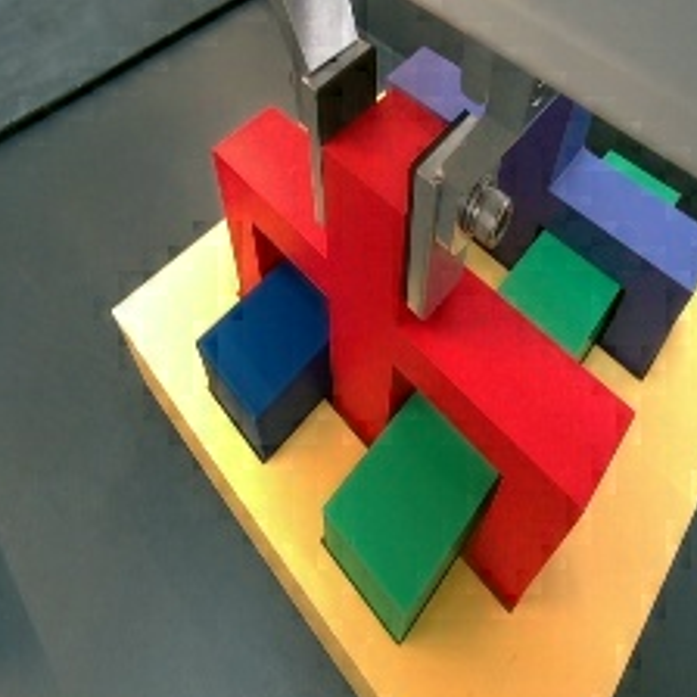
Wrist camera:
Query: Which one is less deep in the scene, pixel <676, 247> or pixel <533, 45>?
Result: Pixel <533, 45>, by the look of it.
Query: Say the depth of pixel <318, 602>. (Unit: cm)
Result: I'd say 17.3 cm.
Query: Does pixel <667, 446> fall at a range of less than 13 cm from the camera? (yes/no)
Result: No
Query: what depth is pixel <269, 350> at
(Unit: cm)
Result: That's 18.7 cm.
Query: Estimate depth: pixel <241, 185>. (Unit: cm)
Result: Pixel <241, 185> sits about 17.9 cm away.
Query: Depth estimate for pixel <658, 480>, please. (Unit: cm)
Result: Around 19.0 cm.
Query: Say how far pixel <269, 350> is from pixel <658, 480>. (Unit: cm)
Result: I'd say 15.9 cm.
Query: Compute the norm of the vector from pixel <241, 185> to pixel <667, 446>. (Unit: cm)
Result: My estimate is 18.8 cm.
